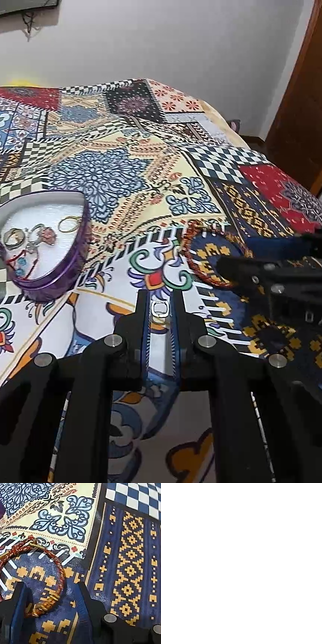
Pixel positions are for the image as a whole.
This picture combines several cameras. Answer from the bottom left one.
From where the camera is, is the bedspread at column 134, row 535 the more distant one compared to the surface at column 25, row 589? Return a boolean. True
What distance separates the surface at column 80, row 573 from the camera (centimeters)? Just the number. 13.3
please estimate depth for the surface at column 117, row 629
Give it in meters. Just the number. 0.077
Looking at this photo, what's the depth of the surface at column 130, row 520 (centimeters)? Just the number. 16.6
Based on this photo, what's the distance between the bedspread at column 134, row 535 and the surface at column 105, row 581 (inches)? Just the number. 2.5
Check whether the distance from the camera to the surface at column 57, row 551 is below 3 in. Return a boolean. False
